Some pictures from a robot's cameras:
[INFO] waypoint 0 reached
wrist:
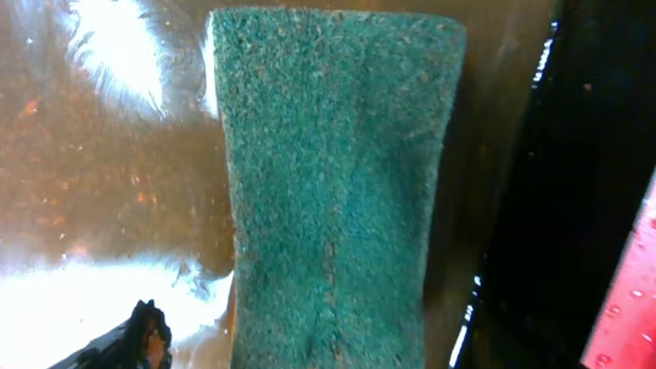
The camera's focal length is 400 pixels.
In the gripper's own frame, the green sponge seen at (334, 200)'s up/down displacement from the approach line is three centimetres up.
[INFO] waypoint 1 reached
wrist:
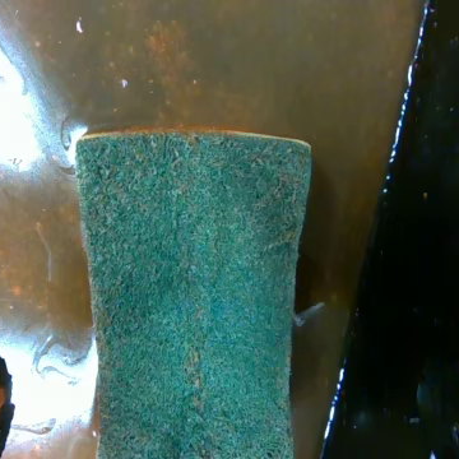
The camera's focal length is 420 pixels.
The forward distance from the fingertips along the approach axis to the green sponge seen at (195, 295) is one centimetre.
